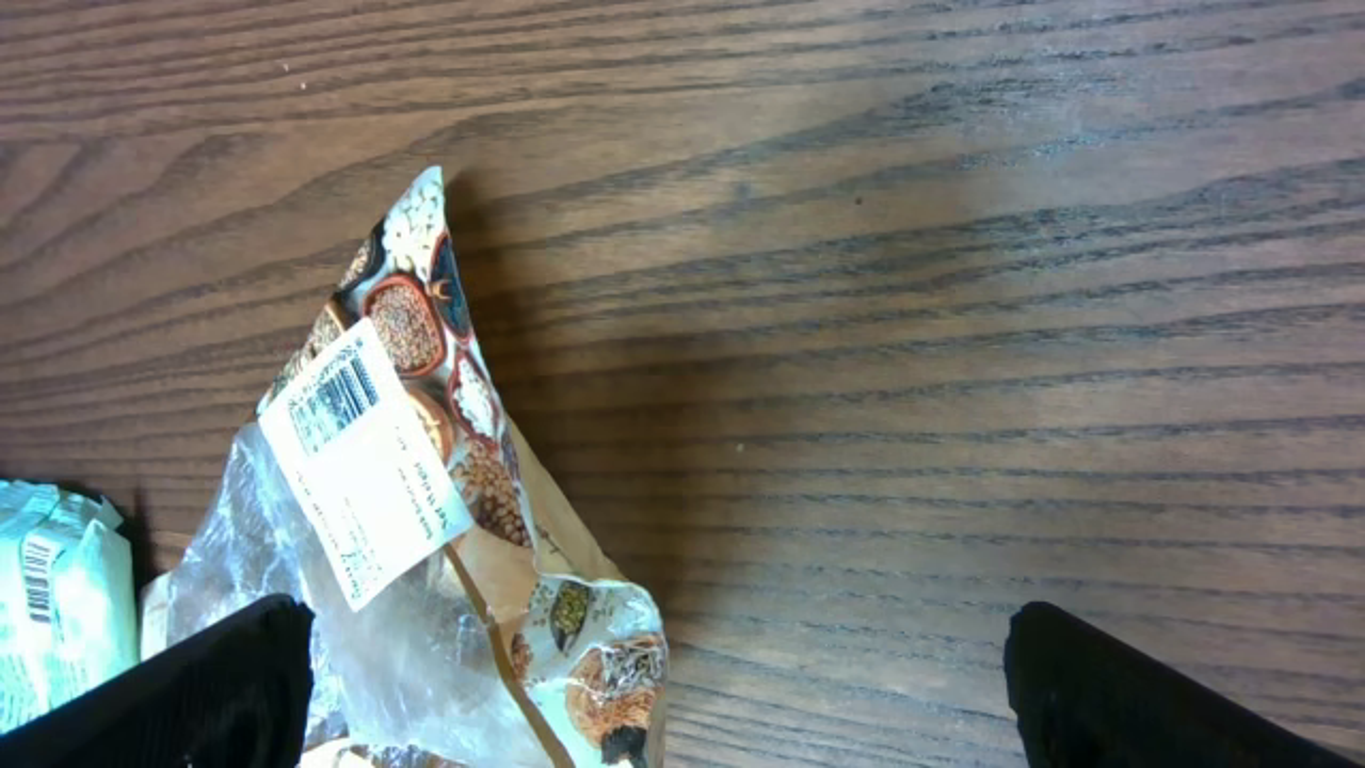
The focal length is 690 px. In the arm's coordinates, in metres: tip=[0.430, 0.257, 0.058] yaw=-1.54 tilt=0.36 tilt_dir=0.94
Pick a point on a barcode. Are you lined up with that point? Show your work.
Barcode: pixel (344, 395)
Going straight down, the gripper lands at: (757, 480)
Offset right in the picture ~ -0.080 m
Offset up in the picture ~ 0.021 m
Picture right, in the arm's axes = (cos(yaw), sin(yaw)) = (cos(-1.54), sin(-1.54)) = (0.031, -1.000)
Picture up, in the arm's axes = (-sin(yaw), cos(yaw)) = (1.000, 0.031)
Move = offset right * picture right + offset up * picture up = -0.080 * (0.031, -1.000) + 0.021 * (1.000, 0.031) = (0.019, 0.081) m
Target = tip + move = (0.430, 0.257) + (0.019, 0.081) = (0.449, 0.338) m
Length of the move = sqrt(0.019**2 + 0.081**2) = 0.083 m
Lined up (within 0.02 m)? 0.083 >= 0.02, so no
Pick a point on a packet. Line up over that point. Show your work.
Packet: pixel (391, 513)
Going straight down, the gripper lands at: (757, 480)
Offset right in the picture ~ -0.066 m
Offset up in the picture ~ 0.000 m
Picture right, in the arm's axes = (cos(yaw), sin(yaw)) = (cos(-1.54), sin(-1.54)) = (0.031, -1.000)
Picture up, in the arm's axes = (-sin(yaw), cos(yaw)) = (1.000, 0.031)
Move = offset right * picture right + offset up * picture up = -0.066 * (0.031, -1.000) + 0.000 * (1.000, 0.031) = (-0.002, 0.066) m
Target = tip + move = (0.430, 0.257) + (-0.002, 0.066) = (0.428, 0.323) m
Length of the move = sqrt((-0.002)**2 + 0.066**2) = 0.066 m
Lined up before moving (within 0.02 m)? 0.066 >= 0.02, so no
